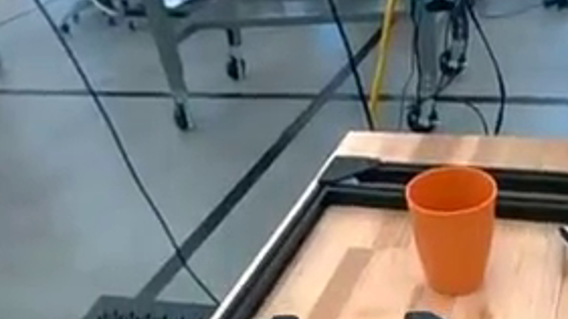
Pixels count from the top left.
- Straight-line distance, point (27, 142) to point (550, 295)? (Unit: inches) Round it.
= 127
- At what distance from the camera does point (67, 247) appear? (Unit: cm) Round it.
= 242
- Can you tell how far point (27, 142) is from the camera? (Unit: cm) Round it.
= 339
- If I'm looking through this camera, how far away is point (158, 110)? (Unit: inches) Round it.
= 137
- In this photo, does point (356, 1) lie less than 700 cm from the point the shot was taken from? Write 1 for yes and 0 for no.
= 1
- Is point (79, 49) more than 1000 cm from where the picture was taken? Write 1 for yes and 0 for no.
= 0
